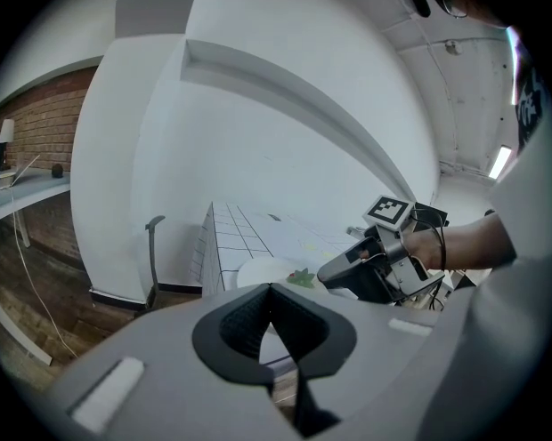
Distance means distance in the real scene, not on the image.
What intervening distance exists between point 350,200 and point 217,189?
0.919m

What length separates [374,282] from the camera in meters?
0.171

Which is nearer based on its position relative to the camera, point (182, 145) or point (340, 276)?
point (340, 276)

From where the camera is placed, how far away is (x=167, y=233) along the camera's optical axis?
599 millimetres

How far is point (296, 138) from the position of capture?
2.104 ft

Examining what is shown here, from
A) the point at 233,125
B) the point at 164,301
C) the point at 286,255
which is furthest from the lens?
the point at 164,301

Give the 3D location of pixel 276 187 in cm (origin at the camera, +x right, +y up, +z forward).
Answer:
(0.3, 18.2, 71.5)

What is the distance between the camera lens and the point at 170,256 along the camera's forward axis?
64.8cm

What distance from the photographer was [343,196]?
908 millimetres

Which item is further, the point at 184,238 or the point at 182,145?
the point at 184,238

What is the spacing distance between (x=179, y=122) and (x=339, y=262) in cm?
75.6

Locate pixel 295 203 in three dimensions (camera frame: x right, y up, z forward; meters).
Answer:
(0.115, 0.104, 0.795)

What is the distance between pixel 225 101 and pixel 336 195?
33.55 inches

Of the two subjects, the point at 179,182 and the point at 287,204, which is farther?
the point at 287,204

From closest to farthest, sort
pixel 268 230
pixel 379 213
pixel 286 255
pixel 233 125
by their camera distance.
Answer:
pixel 379 213 → pixel 286 255 → pixel 268 230 → pixel 233 125

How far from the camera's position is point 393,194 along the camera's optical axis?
1156 millimetres

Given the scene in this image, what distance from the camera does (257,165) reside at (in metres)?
0.637

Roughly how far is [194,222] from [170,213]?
13.2cm

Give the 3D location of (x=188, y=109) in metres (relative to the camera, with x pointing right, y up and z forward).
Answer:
(-0.378, 0.484, 0.418)

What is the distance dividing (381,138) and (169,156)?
1.229 m

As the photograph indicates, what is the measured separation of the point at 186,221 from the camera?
24.24 inches

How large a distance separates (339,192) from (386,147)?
0.499 m

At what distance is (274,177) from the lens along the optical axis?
2.263ft
